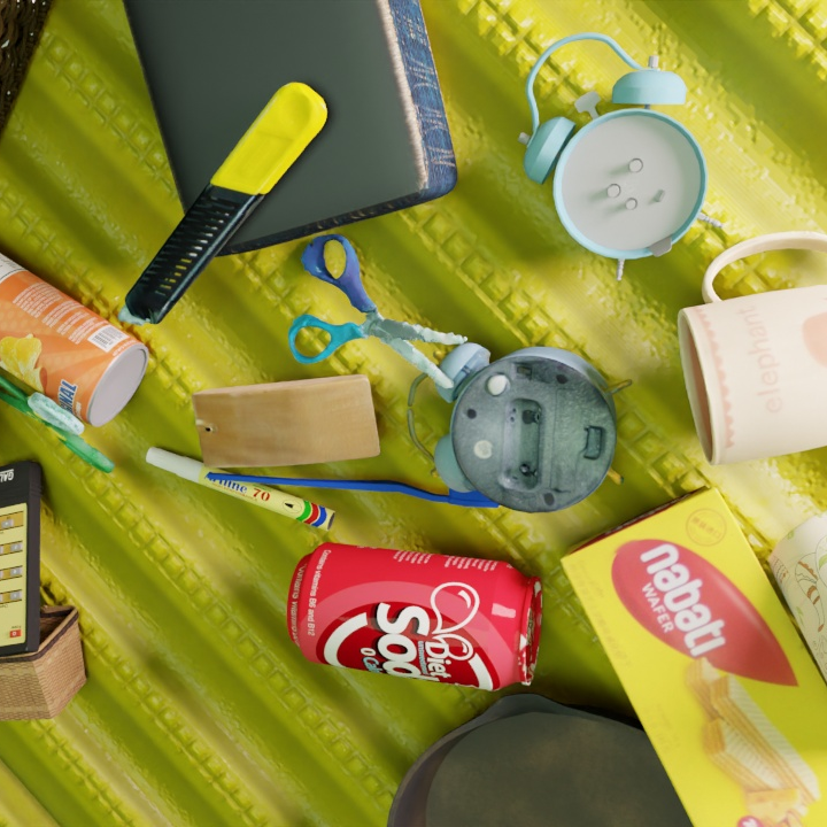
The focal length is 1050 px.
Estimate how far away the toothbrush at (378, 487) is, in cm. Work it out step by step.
Opposite edges: (210, 472), (498, 503)
Real size parallel to the image plane ≈ 18.0 cm
Apparent size = √((498 - 210)² + (503 - 472)²) = 290 px
Distance = focal length · real size / apparent size = 1050 · 18.0 / 290 = 65.2 cm
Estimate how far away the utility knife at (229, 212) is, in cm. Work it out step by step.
Opposite edges: (315, 90), (124, 322)
Real size parallel to the image plane ≈ 16.1 cm
Apparent size = √((315 - 124)² + (322 - 90)²) = 301 px
Distance = focal length · real size / apparent size = 1050 · 16.1 / 301 = 56.2 cm
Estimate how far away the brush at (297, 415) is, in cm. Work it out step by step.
Opposite edges: (197, 433), (376, 416)
Real size parallel to the image plane ≈ 11.1 cm
Apparent size = √((376 - 197)² + (433 - 416)²) = 180 px
Distance = focal length · real size / apparent size = 1050 · 11.1 / 180 = 64.8 cm
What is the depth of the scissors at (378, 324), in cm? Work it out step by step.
Opposite edges: (290, 346), (455, 382)
Real size parallel to the image plane ≈ 9.7 cm
Apparent size = √((455 - 290)² + (382 - 346)²) = 169 px
Distance = focal length · real size / apparent size = 1050 · 9.7 / 169 = 60.3 cm
